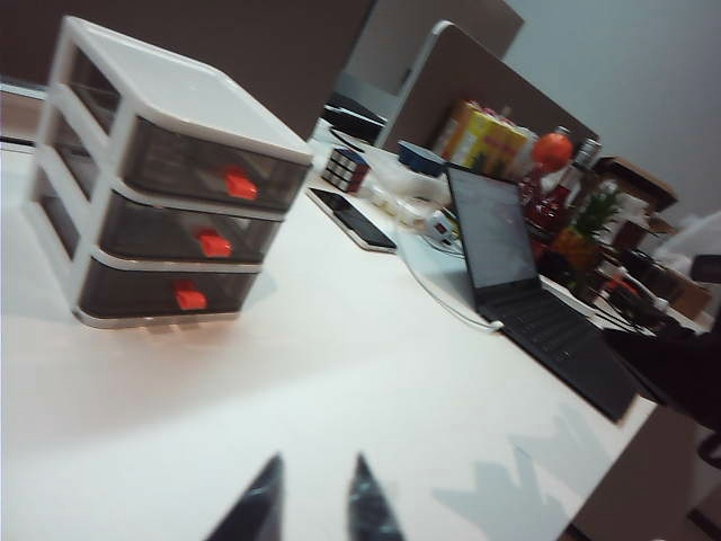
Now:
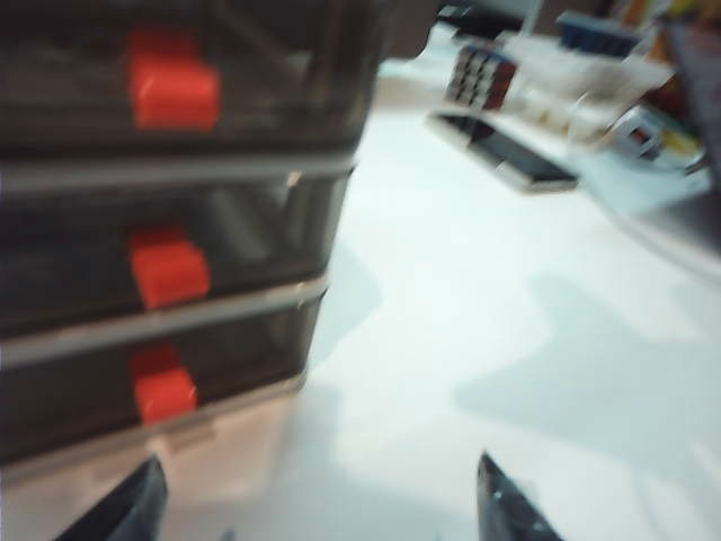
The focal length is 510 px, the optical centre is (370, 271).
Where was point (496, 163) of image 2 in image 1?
[347, 229]
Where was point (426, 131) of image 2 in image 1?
[308, 198]
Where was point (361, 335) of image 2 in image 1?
[265, 303]
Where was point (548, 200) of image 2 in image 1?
[375, 256]
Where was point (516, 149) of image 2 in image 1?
[362, 221]
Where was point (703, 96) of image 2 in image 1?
[466, 211]
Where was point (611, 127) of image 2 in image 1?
[424, 219]
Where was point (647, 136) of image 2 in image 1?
[446, 230]
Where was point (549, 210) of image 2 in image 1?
[375, 261]
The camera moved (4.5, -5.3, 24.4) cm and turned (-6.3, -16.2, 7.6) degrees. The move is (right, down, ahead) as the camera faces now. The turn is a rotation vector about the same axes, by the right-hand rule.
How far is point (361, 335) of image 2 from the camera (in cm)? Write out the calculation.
Match in image 1: (265, 303)
Lens distortion: small
With the camera's turn undone = (265, 303) rotated by (6.3, 16.2, -7.6) degrees = (412, 250)
Disparity in y = 250 - 335 = -85 px
Pixels from centre = 250 - 271 = -21 px
Depth = (focal length * move down - pixels from centre * move ahead) / disparity = (510 * (-5.3) - (-21) * 24.4) / (-85) = (-2703 - (-512.4)) / (-85) = -2190.6 / (-85) = 25.8 cm
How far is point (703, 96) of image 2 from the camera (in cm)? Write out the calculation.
Match in image 1: (466, 211)
Lens distortion: small
With the camera's turn undone = (466, 211) rotated by (6.3, 16.2, -7.6) degrees = (618, 120)
Disparity in x = 618 - 703 = -85 px
Pixels from centre = 618 - 370 = 248 px
Depth = (focal length * move right - pixels from centre * move ahead) / disparity = (510 * 4.5 - 248 * 24.4) / (-85) = (2295 - 6051.2) / (-85) = -3756.2 / (-85) = 44.2 cm
